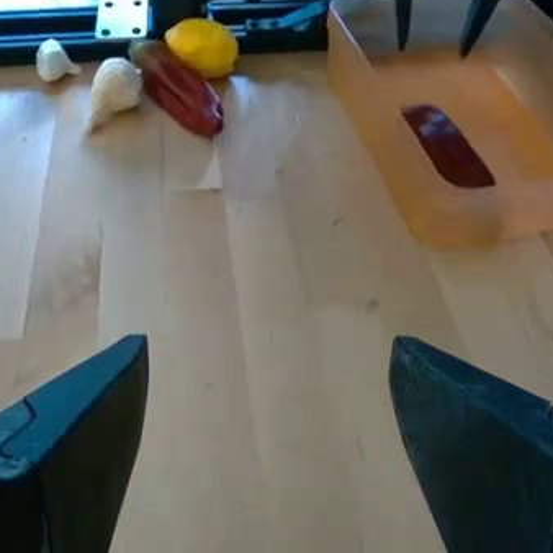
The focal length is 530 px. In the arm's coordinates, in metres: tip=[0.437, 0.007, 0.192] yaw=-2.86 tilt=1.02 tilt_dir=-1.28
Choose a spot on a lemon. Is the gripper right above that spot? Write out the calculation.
Lemon: pixel (198, 38)
Spot straight below the gripper: (251, 549)
Gap right in the image ≈ -0.039 m
Gap up in the image ≈ 0.408 m
Image right, in the arm's axes = (cos(yaw), sin(yaw)) = (cos(-2.86), sin(-2.86)) = (-0.961, -0.278)
Image up, in the arm's axes = (-sin(yaw), cos(yaw)) = (0.278, -0.961)
Move = gap right × image right + gap up × image up = -0.039 × (-0.961, -0.278) + 0.408 × (0.278, -0.961) = (0.151, -0.381) m
New position = tip + move = (0.437, 0.007) + (0.151, -0.381) = (0.588, -0.374) m
Length of the move = √(0.151² + (-0.381)²) = 0.410 m
Lined up (within 0.02 m)? 0.410 ≥ 0.02, so no
